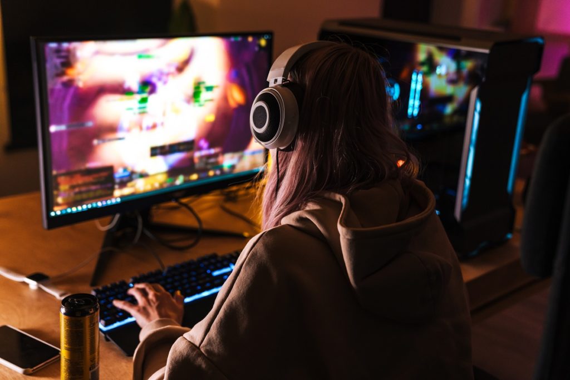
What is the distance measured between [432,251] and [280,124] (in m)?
0.29

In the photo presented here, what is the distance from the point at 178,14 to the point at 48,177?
1096 mm

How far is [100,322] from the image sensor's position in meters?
1.04

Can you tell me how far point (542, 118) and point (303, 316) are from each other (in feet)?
11.4

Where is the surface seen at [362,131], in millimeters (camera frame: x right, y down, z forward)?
(110, -84, 868)

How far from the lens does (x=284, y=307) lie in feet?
2.51

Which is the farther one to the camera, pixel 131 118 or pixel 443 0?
pixel 443 0

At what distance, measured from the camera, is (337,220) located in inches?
31.0

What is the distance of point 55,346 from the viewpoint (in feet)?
3.25

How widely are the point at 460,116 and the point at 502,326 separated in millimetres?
719

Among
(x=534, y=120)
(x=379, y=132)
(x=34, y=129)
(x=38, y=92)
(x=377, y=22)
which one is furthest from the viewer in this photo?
(x=534, y=120)

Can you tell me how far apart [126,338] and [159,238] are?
16.9 inches

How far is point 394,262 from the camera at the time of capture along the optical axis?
2.60 ft

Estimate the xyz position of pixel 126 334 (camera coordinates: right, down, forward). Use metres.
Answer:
(-0.27, 0.25, 1.04)

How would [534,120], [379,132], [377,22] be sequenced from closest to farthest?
1. [379,132]
2. [377,22]
3. [534,120]

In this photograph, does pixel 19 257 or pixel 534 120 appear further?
pixel 534 120

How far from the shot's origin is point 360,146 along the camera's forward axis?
87 centimetres

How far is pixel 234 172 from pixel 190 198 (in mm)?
218

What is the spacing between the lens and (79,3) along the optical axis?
226cm

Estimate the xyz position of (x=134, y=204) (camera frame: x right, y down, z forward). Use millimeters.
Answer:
(-330, 32, 1326)

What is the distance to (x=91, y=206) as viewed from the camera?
1.25 m

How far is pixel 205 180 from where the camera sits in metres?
1.47

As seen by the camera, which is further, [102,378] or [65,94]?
[65,94]
